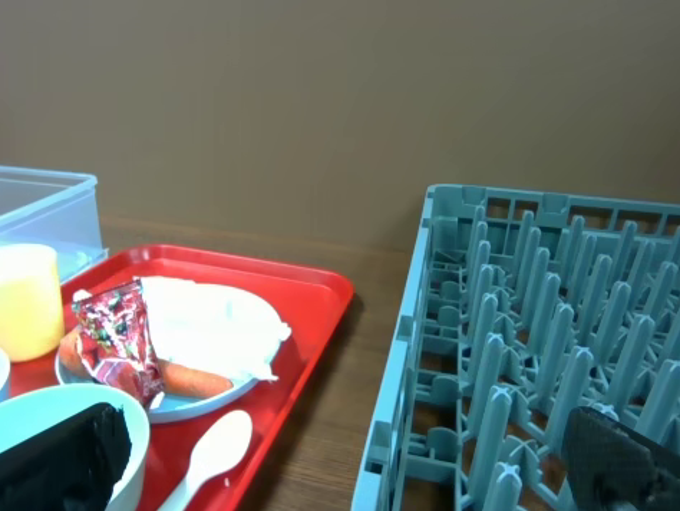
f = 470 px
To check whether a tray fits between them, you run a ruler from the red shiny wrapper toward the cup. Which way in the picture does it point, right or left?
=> Left
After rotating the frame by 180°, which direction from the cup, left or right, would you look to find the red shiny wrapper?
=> Left
